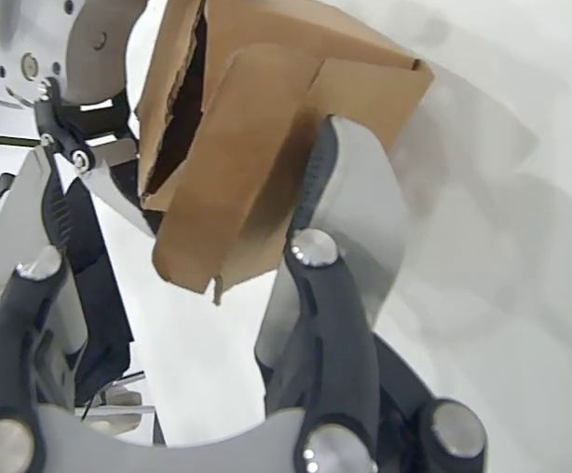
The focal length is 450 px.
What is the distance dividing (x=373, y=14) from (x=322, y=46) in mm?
87

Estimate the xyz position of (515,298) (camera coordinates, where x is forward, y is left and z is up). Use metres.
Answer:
(0.171, -0.076, -0.020)

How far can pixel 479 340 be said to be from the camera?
7.20 inches

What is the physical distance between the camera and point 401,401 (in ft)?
0.276

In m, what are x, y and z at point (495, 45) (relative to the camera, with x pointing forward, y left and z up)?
(0.165, -0.075, 0.068)

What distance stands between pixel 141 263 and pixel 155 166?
269 millimetres

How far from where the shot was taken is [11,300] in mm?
74

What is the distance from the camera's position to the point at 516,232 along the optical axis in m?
0.169

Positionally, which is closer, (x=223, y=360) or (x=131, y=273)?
(x=223, y=360)

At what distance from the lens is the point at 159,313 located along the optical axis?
15.41 inches

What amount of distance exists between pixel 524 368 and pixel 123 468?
0.148 m

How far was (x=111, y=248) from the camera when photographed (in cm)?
46.9

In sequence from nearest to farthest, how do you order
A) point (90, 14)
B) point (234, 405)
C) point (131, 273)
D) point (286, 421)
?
point (286, 421), point (90, 14), point (234, 405), point (131, 273)

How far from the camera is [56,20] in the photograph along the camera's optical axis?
154 mm

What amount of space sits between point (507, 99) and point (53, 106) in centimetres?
17.6

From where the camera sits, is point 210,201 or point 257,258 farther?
point 257,258

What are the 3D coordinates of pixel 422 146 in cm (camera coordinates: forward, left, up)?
(19.1, -5.4, 3.7)

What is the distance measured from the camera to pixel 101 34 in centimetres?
16.8

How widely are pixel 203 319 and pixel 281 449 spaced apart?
0.274 m

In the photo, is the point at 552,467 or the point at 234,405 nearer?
the point at 552,467

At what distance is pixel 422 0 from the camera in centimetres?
18.3

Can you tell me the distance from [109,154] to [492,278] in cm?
15.7

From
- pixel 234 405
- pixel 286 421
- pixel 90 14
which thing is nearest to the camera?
pixel 286 421
